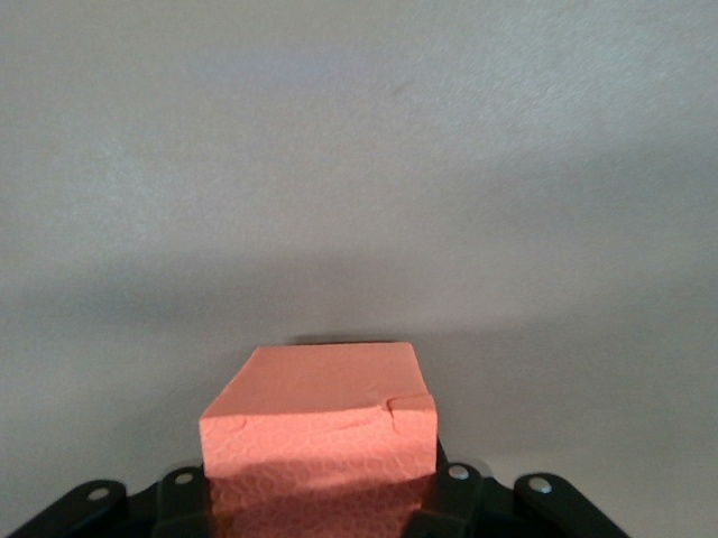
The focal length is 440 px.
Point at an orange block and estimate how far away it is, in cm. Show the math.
Location: (320, 434)
Endpoints: (202, 440), (435, 440)
Size in pixels = 435 - 202 = 233 px
Real size: about 5.7 cm
Depth = focal length * real size / size in pixels = 440 * 5.7 / 233 = 10.8 cm
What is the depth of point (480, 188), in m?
0.168
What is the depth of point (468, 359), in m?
0.180
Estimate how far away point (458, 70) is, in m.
0.161
